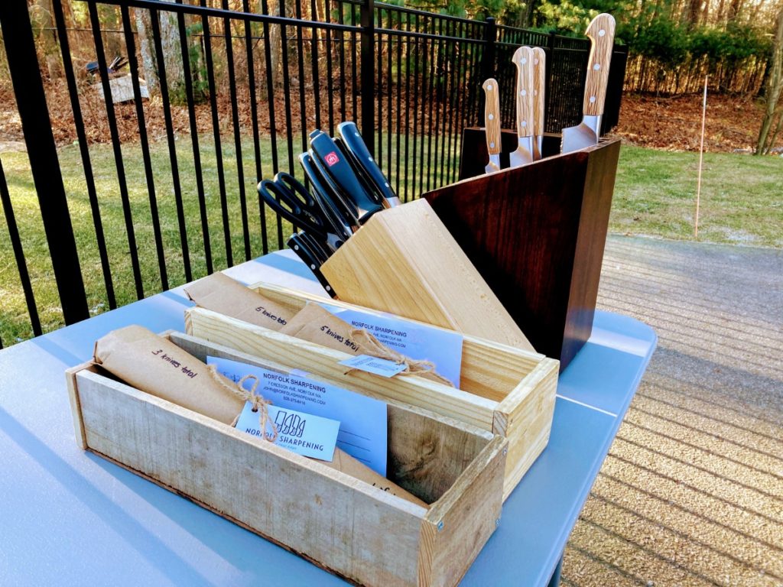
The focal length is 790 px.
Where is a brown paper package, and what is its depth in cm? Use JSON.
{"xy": [196, 388], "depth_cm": 69.7}
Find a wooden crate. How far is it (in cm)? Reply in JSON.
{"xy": [482, 378], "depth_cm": 78.1}
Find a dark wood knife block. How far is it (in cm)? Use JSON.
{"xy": [536, 234], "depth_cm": 85.5}
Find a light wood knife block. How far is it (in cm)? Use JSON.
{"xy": [418, 274], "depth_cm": 81.6}
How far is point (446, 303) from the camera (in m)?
0.82
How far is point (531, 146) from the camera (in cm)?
94.1
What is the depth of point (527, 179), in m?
0.84
